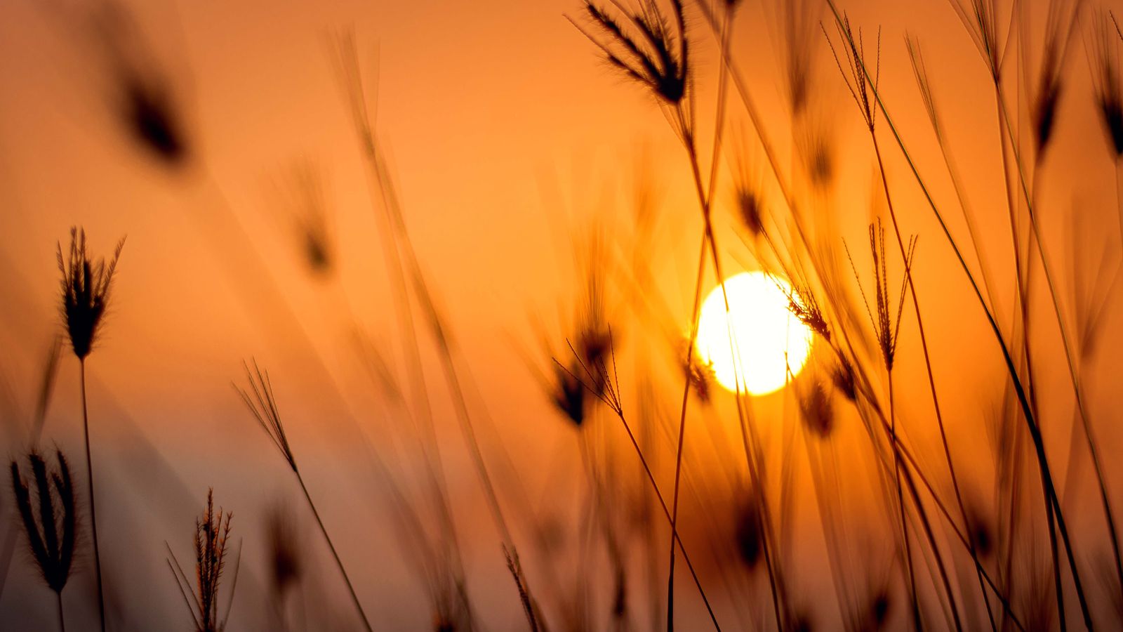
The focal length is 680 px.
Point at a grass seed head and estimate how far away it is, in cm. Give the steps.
Location: (48, 517)
Edges: (36, 452), (60, 592)
Size in pixels = √((60 - 36)² + (592 - 452)²) = 142 px
True size ≈ 7.3 cm
Depth = focal length · true size / size in pixels = 680 · 7.3 / 142 = 35.0 cm
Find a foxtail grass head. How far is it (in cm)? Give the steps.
Location: (883, 293)
Edges: (879, 220), (888, 370)
Size in pixels = √((888 - 879)² + (370 - 220)²) = 150 px
True size ≈ 7.2 cm
Depth = focal length · true size / size in pixels = 680 · 7.2 / 150 = 32.6 cm
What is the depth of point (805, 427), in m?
0.447
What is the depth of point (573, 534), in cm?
50.3
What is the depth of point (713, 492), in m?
0.453
